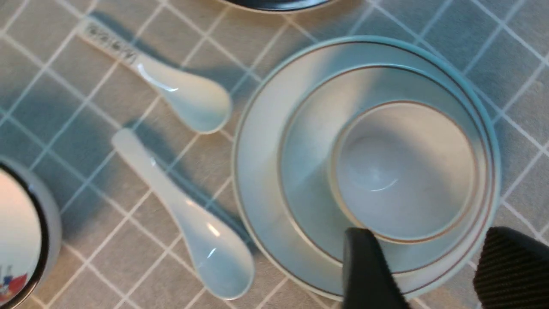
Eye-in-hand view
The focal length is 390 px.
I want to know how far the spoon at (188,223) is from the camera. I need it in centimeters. About 27.5 cm.
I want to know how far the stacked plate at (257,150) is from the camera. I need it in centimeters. About 26.0 cm.
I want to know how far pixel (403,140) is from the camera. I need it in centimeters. About 26.8 cm.
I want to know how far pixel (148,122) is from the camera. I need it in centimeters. About 27.2 cm.
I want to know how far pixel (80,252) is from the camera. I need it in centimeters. About 27.5 cm.
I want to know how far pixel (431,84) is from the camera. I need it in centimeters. About 25.8 cm.
